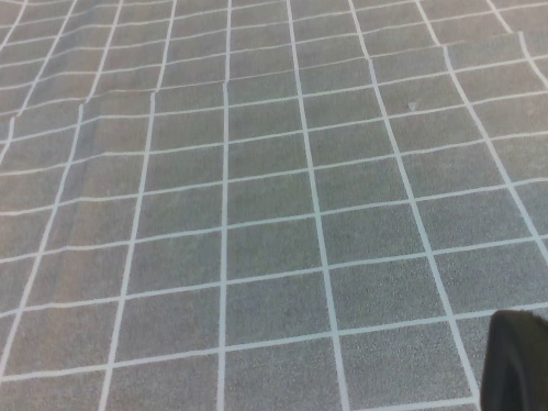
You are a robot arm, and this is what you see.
Looking at this photo, what's the depth of the spot at 211,374 in centimetres?
26.6 cm
The spot at 340,21 and the spot at 283,355: which is further from the camera?
the spot at 340,21
Find the distance between the spot at 53,299 and the camera. [centimetres]
31.2 cm
Which object lies further away from the lens, the spot at 476,395 or the spot at 80,35?
the spot at 80,35
Give me the direct distance from the spot at 283,355 to the spot at 53,299. [centimetres]
11.6 cm
How far into the scene is the spot at 298,286, counting from the camera in centimetres?
29.6 cm
